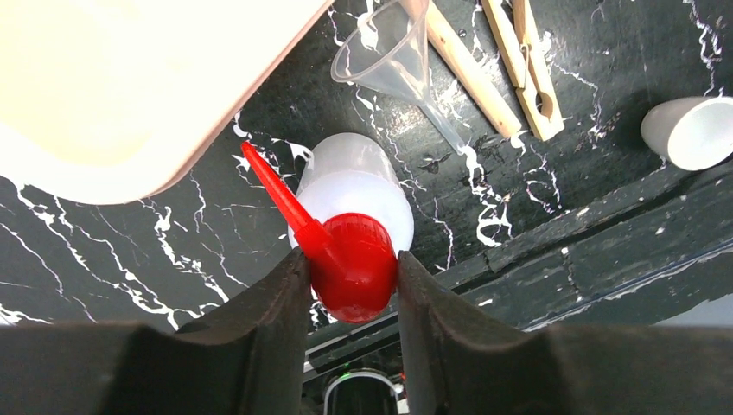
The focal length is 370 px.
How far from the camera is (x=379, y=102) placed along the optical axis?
9.64 inches

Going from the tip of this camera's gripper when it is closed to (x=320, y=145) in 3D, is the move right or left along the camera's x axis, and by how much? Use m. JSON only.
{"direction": "left", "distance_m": 0.024}

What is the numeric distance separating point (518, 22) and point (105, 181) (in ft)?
0.759

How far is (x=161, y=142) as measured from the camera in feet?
0.336

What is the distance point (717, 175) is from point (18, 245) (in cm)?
53.2

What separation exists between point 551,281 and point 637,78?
0.165m

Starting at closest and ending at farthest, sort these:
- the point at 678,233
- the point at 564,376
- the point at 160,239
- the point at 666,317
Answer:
the point at 564,376
the point at 160,239
the point at 678,233
the point at 666,317

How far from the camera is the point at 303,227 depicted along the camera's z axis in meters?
0.135

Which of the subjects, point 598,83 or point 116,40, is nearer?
point 116,40

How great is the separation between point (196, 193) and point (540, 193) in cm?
25.1

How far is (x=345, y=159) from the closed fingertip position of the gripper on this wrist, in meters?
0.069

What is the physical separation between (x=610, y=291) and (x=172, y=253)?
365 mm

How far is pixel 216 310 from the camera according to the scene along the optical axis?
0.084m

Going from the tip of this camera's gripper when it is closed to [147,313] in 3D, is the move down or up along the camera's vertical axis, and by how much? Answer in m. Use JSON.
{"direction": "down", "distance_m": 0.066}

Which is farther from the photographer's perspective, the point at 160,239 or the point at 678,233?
the point at 678,233

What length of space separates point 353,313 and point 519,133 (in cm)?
19.3

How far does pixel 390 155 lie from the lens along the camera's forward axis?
260mm

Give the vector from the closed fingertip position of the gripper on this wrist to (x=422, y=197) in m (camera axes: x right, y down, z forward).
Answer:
(0.048, -0.028, 0.125)

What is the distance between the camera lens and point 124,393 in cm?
3.4

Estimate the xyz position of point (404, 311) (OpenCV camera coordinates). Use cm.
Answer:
(1.4, 3.2, 12.0)

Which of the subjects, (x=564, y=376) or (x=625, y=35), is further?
(x=625, y=35)

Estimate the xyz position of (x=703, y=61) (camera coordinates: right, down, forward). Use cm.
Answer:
(22.8, -9.9, 24.5)

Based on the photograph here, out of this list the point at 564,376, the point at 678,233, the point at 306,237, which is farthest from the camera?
the point at 678,233

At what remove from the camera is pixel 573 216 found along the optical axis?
292 millimetres

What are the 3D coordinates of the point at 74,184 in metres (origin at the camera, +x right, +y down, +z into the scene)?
(-0.082, -0.008, 0.106)

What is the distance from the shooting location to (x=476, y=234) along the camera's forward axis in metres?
0.291

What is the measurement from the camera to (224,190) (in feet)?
0.865
